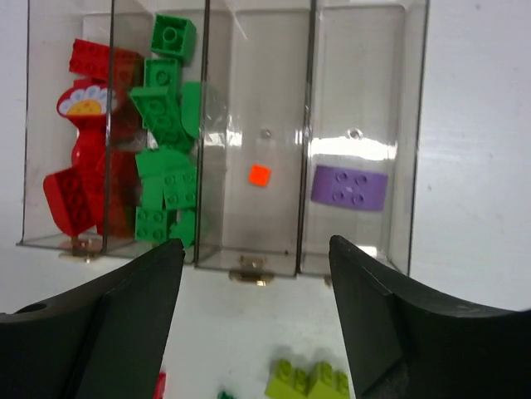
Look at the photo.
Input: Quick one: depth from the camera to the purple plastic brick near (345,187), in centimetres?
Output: Close to 26.9 centimetres.
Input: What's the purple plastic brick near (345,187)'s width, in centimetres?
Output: Around 3.1 centimetres, I'd say.
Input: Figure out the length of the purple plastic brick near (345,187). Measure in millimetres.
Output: I make the purple plastic brick near (345,187) about 59 millimetres.
